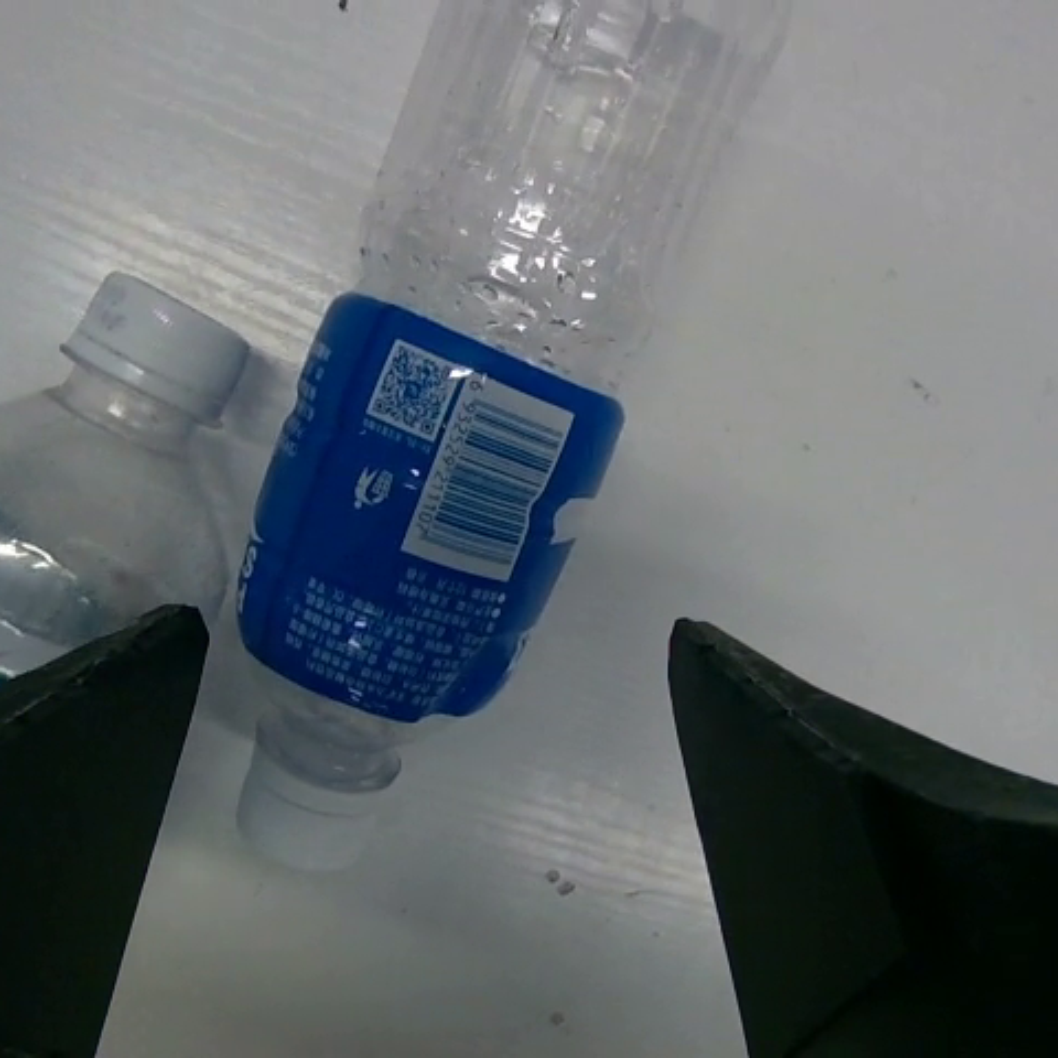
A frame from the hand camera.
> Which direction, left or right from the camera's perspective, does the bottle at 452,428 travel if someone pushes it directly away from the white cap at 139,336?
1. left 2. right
2.
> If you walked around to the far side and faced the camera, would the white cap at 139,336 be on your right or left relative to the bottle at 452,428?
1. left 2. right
2.
